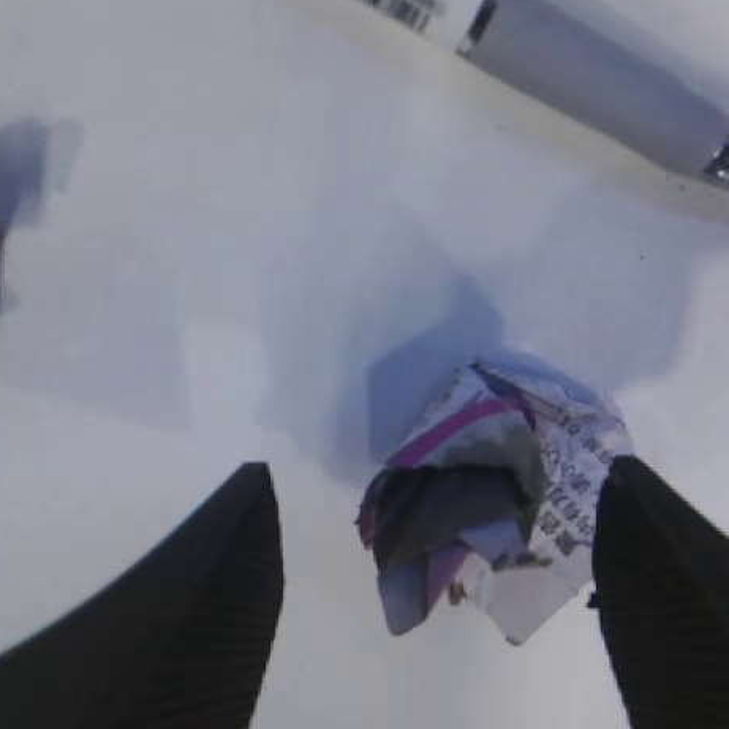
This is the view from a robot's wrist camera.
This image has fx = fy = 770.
What's the lateral misalignment of the pen at column 612, row 89 relative to the jaws (cm)? Answer: 2.6 cm to the right
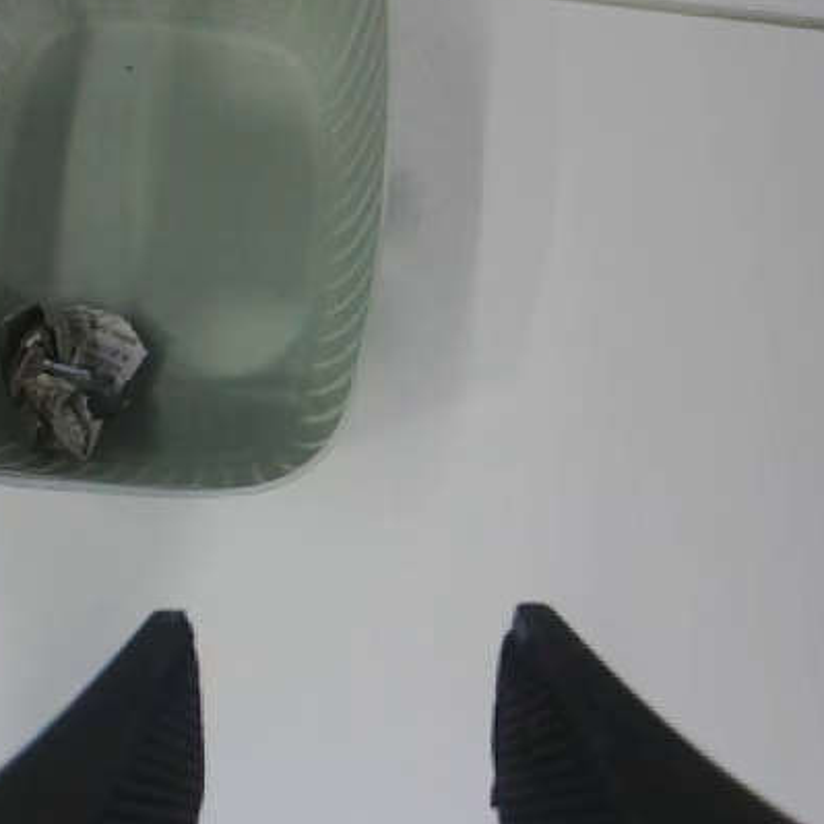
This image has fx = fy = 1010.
What's the lateral misalignment of the basket at column 352, row 215 relative to the jaws (cm)? Answer: 0.7 cm to the right
